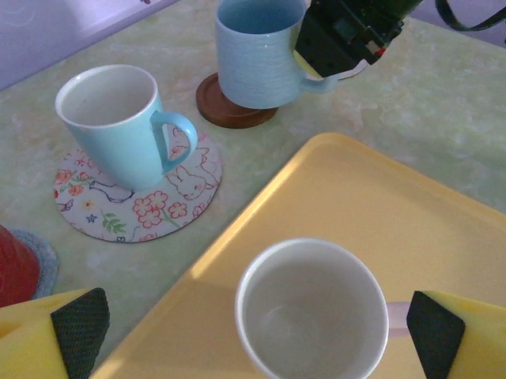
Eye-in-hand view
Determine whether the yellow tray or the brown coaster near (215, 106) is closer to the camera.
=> The yellow tray.
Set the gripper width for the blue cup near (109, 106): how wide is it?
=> 8.1 cm.
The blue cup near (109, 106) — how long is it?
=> 11.6 cm.
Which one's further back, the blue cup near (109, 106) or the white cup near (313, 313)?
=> The blue cup.
